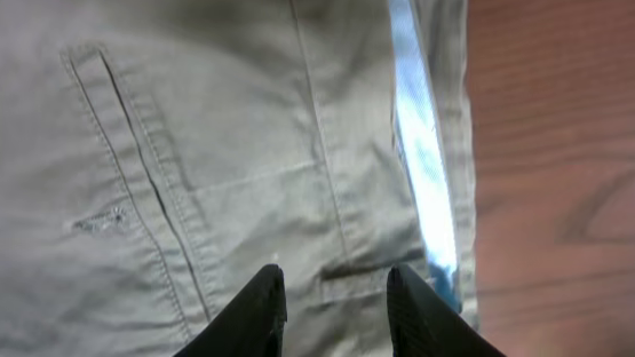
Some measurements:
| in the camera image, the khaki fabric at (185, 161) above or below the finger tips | Above. |
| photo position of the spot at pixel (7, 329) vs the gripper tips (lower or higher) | Lower. |
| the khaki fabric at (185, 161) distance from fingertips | 113 millimetres. |
